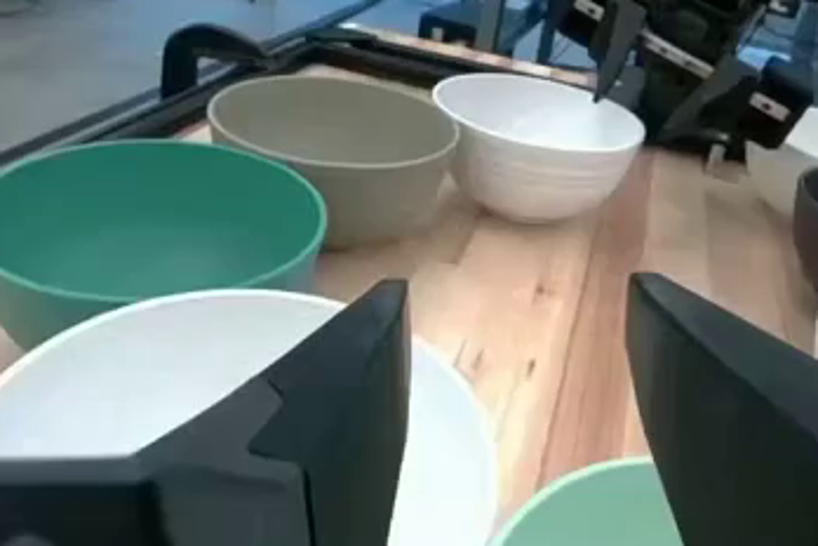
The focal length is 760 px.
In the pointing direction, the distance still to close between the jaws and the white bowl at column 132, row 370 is 0.125 m.
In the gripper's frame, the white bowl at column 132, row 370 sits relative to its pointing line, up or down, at 0.096 m down.
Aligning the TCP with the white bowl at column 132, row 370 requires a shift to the left.
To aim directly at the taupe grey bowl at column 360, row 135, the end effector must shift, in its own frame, down.
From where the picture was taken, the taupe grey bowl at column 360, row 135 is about 0.522 m away.
